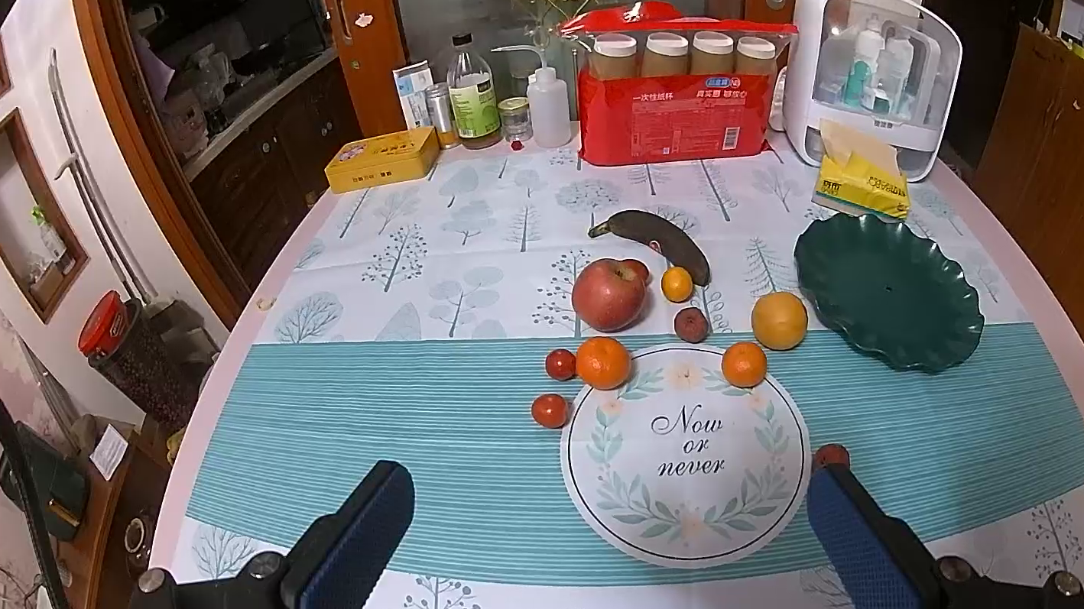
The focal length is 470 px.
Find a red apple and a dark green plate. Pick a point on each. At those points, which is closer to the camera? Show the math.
Red apple: pixel (609, 293), depth ≈ 40.8 cm
Dark green plate: pixel (881, 286), depth ≈ 46.4 cm
Comparison: 40.8 < 46.4
Closer to the camera: red apple
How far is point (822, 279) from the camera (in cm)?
46.9
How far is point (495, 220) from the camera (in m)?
0.574
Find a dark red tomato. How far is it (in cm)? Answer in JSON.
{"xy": [550, 409], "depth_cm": 36.7}
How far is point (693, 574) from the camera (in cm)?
29.4
